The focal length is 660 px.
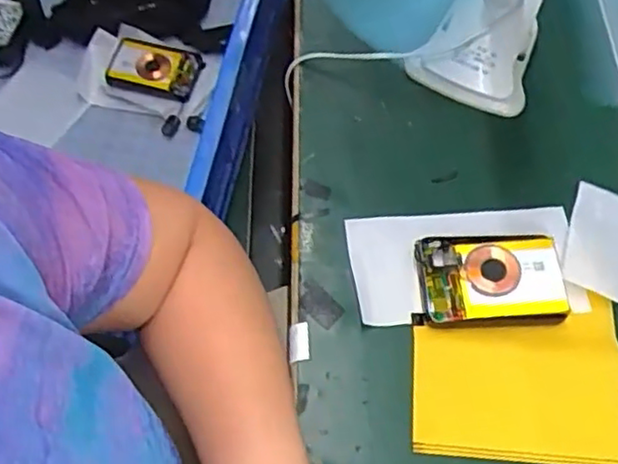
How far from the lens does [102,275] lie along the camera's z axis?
0.347 m

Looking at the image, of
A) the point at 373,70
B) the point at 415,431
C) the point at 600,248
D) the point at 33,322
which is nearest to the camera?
the point at 33,322

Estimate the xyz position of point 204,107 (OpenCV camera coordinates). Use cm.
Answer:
(-12.6, -15.1, 80.1)

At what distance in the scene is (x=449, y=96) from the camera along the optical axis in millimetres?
585

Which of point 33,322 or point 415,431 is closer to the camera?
point 33,322

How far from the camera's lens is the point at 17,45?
32.40 inches

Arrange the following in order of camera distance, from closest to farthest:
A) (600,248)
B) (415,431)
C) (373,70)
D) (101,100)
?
(415,431)
(600,248)
(373,70)
(101,100)

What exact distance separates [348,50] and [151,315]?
29.9cm

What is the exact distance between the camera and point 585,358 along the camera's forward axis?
479 millimetres

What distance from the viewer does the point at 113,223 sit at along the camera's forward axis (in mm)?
352

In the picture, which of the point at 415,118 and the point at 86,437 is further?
the point at 415,118

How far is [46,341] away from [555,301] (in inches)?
13.97

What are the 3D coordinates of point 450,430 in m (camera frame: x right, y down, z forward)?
(0.097, 0.136, 0.455)

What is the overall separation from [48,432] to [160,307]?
0.452 ft

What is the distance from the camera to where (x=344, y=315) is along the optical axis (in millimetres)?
493

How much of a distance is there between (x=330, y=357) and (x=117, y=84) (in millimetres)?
494

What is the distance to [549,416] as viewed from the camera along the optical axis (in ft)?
1.519

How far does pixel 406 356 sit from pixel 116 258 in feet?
0.743

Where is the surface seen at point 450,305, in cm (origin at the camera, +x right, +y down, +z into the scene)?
(10.6, 5.5, 49.5)

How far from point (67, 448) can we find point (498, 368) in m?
0.304

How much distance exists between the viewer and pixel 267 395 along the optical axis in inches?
15.51

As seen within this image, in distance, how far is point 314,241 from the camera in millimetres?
522

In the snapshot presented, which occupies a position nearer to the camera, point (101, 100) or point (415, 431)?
point (415, 431)
